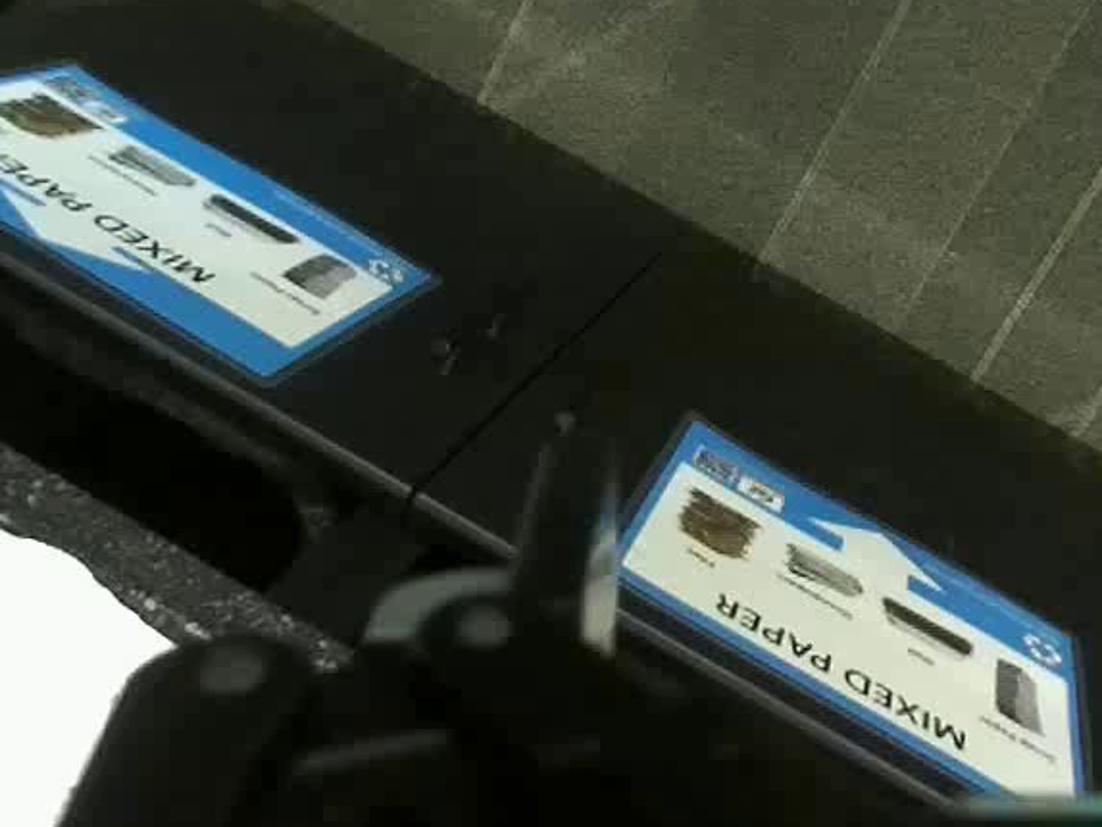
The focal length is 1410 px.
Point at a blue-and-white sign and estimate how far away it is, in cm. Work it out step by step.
Pixel: (864, 622)
Edge pixels: (645, 496), (1082, 747)
Apparent size = √((1082 - 645)² + (747 - 496)²) = 504 px
Real size ≈ 27.8 cm
Distance from the camera = focal length · real size / apparent size = 1410 · 27.8 / 504 = 77.8 cm
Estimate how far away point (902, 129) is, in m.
1.295
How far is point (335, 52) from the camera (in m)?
1.267
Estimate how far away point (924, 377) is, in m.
1.243
